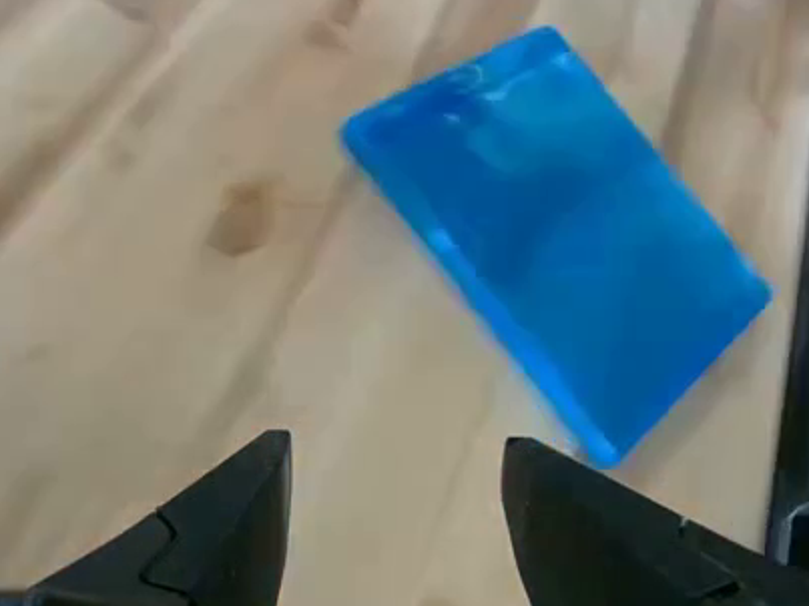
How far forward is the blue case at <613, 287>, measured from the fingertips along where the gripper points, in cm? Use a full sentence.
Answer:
The fingertips would come level with the blue case at <613, 287> after a forward move of 20.1 cm.
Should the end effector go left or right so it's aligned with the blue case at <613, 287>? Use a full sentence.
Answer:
To grasp the blue case at <613, 287>, the jaws have to slide right.
